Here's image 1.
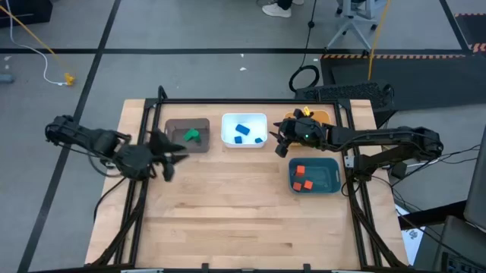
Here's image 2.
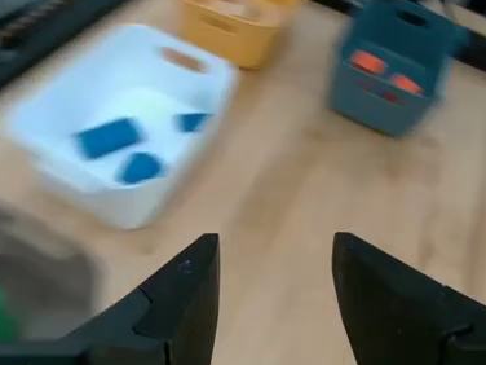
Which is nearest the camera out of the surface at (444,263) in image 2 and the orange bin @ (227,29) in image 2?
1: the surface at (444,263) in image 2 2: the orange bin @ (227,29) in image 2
1
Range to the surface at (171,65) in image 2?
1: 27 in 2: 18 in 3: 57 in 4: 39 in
2
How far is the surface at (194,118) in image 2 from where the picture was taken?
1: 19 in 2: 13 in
1
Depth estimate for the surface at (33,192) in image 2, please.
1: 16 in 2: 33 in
1
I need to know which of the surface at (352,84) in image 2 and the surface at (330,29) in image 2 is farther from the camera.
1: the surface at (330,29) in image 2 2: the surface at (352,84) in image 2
1
